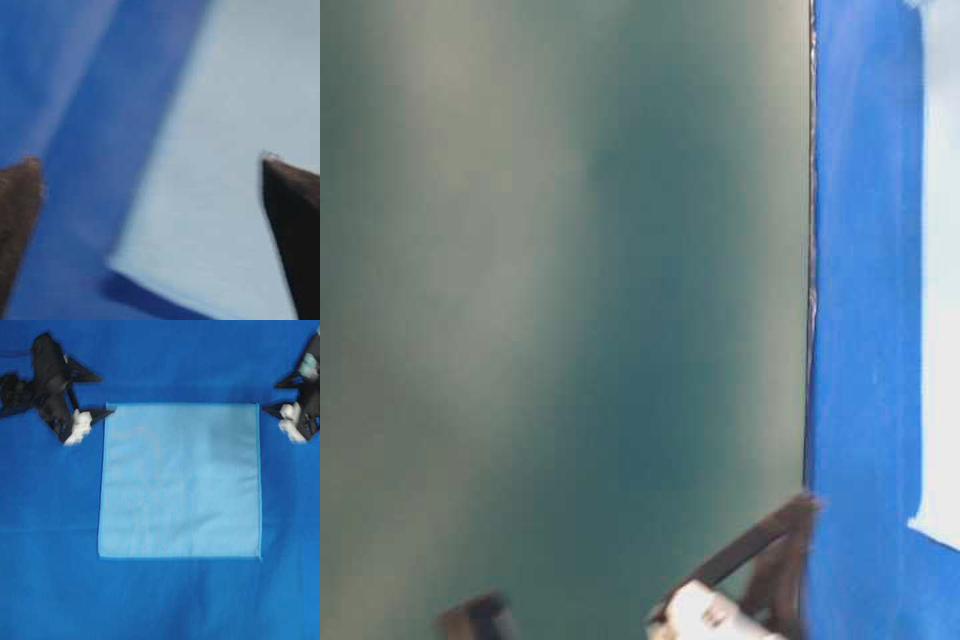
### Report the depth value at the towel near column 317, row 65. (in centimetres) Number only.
28.0

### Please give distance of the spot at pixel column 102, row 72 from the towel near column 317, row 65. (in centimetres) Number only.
9.4

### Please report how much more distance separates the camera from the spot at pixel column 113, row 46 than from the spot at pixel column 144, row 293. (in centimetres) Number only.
4.8

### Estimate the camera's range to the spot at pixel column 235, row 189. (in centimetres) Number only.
25.5

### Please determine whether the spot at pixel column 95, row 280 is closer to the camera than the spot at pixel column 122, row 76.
yes

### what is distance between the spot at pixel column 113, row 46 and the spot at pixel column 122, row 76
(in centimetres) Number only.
1.6

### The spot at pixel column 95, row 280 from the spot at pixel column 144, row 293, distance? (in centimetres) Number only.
1.9

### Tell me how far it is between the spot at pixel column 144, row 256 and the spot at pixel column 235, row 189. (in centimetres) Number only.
4.6

